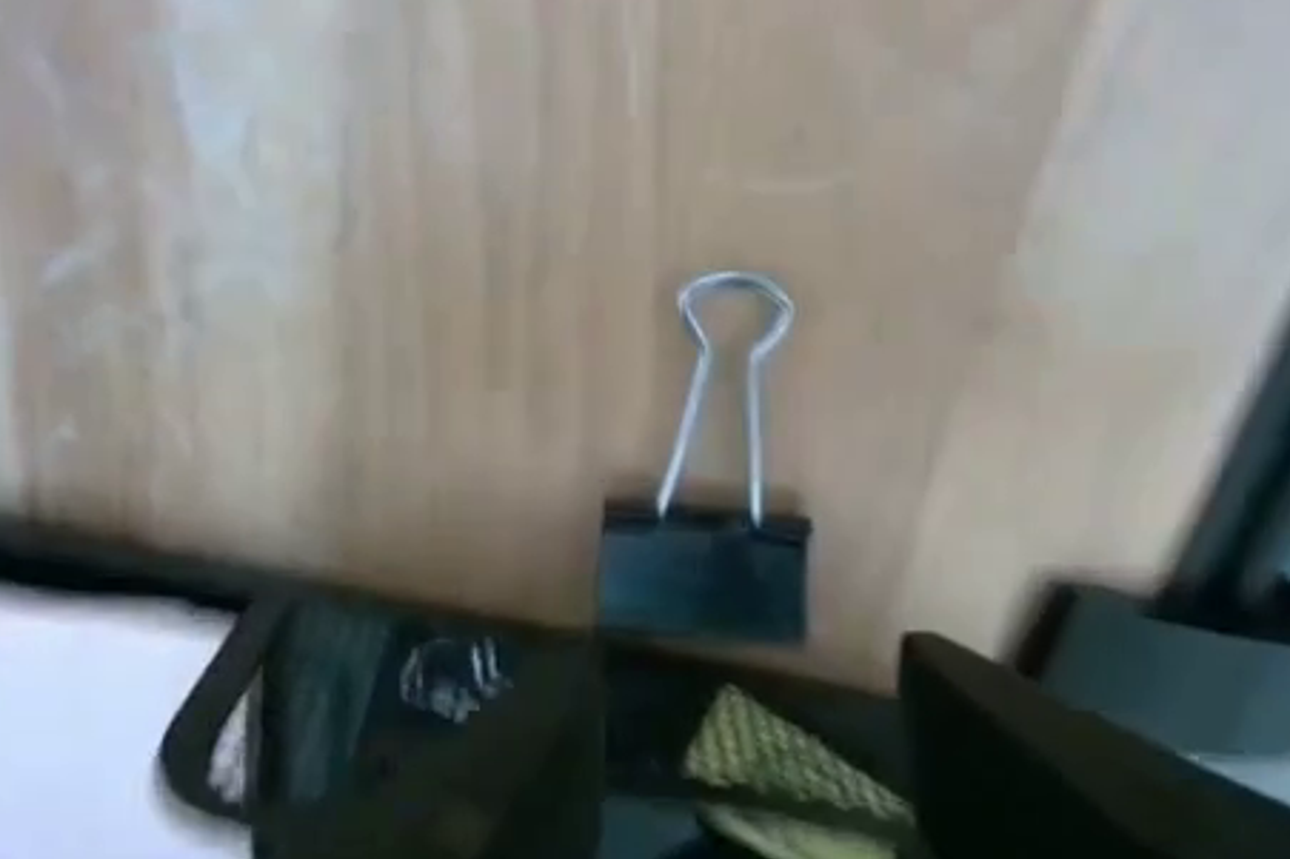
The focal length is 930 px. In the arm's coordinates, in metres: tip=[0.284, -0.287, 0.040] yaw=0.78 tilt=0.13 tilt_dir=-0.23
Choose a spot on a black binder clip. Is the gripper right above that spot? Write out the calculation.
Black binder clip: at (703, 566)
Where the gripper would land: (710, 531)
Gap right in the picture ≈ -0.001 m
Gap up in the picture ≈ -0.006 m
Picture right, in the arm's axes = (cos(yaw), sin(yaw)) = (cos(0.78), sin(0.78)) = (0.711, 0.703)
Picture up, in the arm's axes = (-sin(yaw), cos(yaw)) = (-0.703, 0.711)
Move = gap right × picture right + gap up × picture up = -0.001 × (0.711, 0.703) + (-0.006) × (-0.703, 0.711) = (0.004, -0.005) m
New position = tip + move = (0.284, -0.287) + (0.004, -0.005) = (0.288, -0.292) m
Length of the move = √(0.004² + (-0.005)²) = 0.006 m
Lined up (within 0.02 m)? 0.006 < 0.02, so yes
